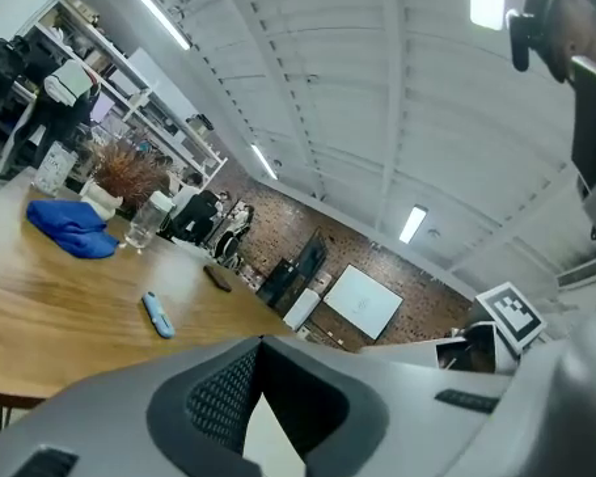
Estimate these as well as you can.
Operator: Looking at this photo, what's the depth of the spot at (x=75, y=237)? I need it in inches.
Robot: 7.9 inches
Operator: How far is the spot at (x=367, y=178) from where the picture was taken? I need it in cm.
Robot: 312.5 centimeters
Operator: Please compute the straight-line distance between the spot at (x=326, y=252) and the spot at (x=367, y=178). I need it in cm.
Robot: 137.4 centimeters
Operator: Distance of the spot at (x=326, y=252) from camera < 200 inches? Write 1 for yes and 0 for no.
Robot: 1
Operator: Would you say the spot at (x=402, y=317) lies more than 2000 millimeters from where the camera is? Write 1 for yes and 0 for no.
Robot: 1
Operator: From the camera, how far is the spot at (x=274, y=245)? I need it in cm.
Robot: 411.9 centimeters
